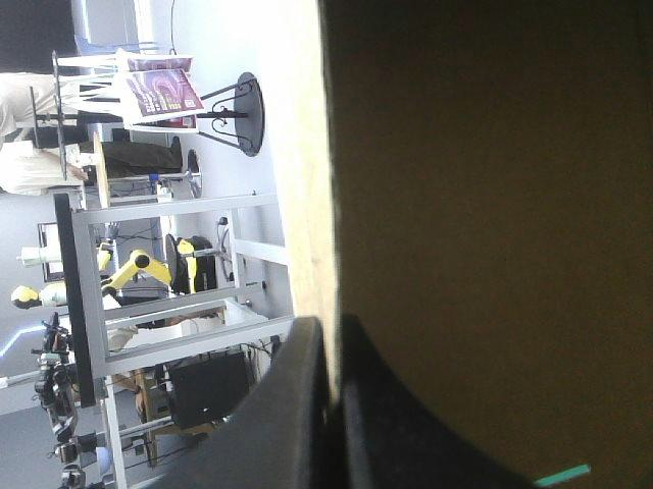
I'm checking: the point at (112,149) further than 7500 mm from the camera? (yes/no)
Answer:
No.
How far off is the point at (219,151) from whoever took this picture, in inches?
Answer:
Somewhere near 105.5 in.
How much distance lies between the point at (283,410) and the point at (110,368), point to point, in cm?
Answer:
Best guess: 164.6 cm.
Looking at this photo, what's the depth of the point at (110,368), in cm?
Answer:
About 153.8 cm from the camera.
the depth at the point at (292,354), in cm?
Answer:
9.6 cm.
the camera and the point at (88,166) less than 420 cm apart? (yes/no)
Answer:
Yes.
